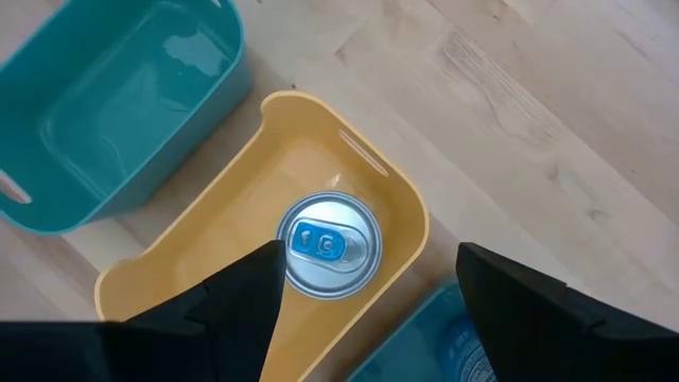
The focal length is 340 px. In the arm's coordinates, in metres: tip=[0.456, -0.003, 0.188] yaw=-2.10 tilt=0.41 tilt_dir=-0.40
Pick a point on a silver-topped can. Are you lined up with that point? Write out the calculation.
Silver-topped can: pixel (329, 228)
Where the gripper would land: (368, 237)
Gap right in the image ≈ -0.019 m
Gap up in the image ≈ 0.004 m
Image right, in the arm's axes = (cos(yaw), sin(yaw)) = (cos(-2.10), sin(-2.10)) = (-0.505, -0.863)
Image up, in the arm's axes = (-sin(yaw), cos(yaw)) = (0.863, -0.505)
Move = gap right × image right + gap up × image up = -0.019 × (-0.505, -0.863) + 0.004 × (0.863, -0.505) = (0.013, 0.014) m
Target = tip + move = (0.456, -0.003) + (0.013, 0.014) = (0.469, 0.011) m
Distance to move = √(0.013² + 0.014²) = 0.019 m
Lined up (within 0.02 m)? 0.019 < 0.02, so yes
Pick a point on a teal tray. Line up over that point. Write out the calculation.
Teal tray: pixel (125, 79)
Where the gripper would land: (368, 237)
Gap right in the image ≈ -0.211 m
Gap up in the image ≈ 0.128 m
Image right, in the arm's axes = (cos(yaw), sin(yaw)) = (cos(-2.10), sin(-2.10)) = (-0.505, -0.863)
Image up, in the arm's axes = (-sin(yaw), cos(yaw)) = (0.863, -0.505)
Move = gap right × image right + gap up × image up = -0.211 × (-0.505, -0.863) + 0.128 × (0.863, -0.505) = (0.217, 0.117) m
Target = tip + move = (0.456, -0.003) + (0.217, 0.117) = (0.673, 0.114) m
Distance to move = √(0.217² + 0.117²) = 0.247 m
Lined up already (within 0.02 m)? 0.247 ≥ 0.02, so no
